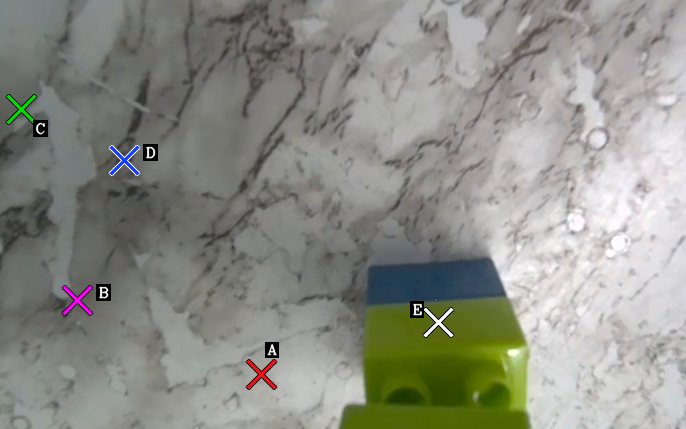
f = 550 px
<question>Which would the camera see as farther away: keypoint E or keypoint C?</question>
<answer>Keypoint C</answer>
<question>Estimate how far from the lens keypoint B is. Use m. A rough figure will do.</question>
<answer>Approx. 0.14 meters</answer>
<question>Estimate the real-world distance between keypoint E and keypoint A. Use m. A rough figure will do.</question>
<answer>Approx. 0.06 meters</answer>
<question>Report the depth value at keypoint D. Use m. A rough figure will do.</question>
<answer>Approx. 0.13 meters</answer>
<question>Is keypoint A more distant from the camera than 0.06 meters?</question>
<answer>Yes</answer>
